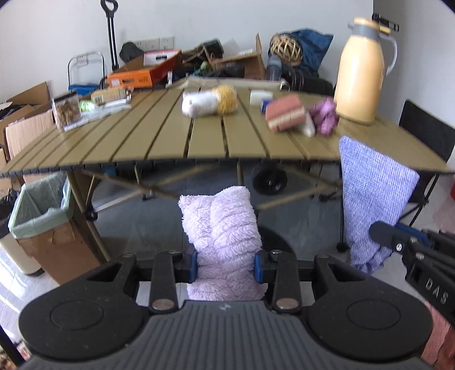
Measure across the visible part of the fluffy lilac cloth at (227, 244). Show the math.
Actual span ≈ 3.8 cm
Opposite edges: (194, 248), (261, 241)
Span in pixels = √((261 − 194)² + (248 − 241)²) = 67 px
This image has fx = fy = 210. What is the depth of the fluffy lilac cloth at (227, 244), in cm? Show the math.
Depth = focal length × actual span ÷ span in pixels = 210 × 3.8 ÷ 67 = 11.9 cm
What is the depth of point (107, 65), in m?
1.02
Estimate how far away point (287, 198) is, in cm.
45.8
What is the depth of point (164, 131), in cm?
36.9
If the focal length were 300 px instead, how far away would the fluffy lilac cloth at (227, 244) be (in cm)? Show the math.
Depth = focal length × actual span ÷ span in pixels = 300 × 3.8 ÷ 67 = 17.0 cm
